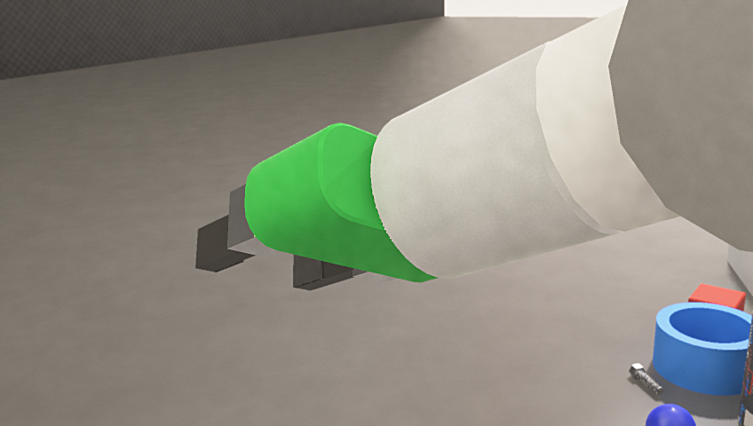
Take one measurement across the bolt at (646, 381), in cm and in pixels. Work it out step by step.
Physical span ≈ 3.9 cm
Edge pixels: (631, 366), (660, 394)
Span in pixels = √((660 − 631)² + (394 − 366)²) = 40 px
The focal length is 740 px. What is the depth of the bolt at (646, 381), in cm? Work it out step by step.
Depth = focal length × physical span / span in pixels = 740 × 3.9 / 40 = 72.2 cm
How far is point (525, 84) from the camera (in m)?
0.238
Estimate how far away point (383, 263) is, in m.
0.330
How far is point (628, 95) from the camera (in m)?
0.189
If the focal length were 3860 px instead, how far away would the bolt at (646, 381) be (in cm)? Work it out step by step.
Depth = focal length × physical span / span in pixels = 3860 × 3.9 / 40 = 376.4 cm
